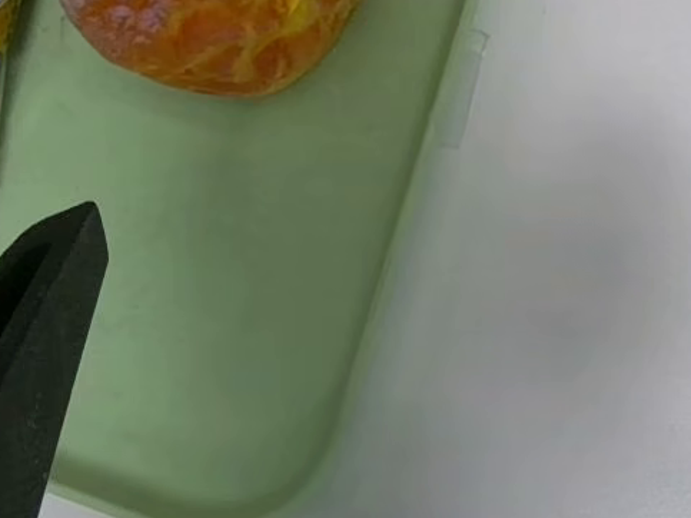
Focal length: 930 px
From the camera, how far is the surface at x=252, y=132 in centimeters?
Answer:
about 24.1 cm
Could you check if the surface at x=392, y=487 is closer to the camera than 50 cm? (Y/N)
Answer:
Y
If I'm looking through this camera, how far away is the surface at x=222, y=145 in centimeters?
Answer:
about 24.2 cm
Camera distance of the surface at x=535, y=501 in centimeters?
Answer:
about 21.8 cm
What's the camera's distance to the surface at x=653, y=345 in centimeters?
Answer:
about 21.8 cm
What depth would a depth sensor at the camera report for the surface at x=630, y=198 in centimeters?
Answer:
about 22.4 cm
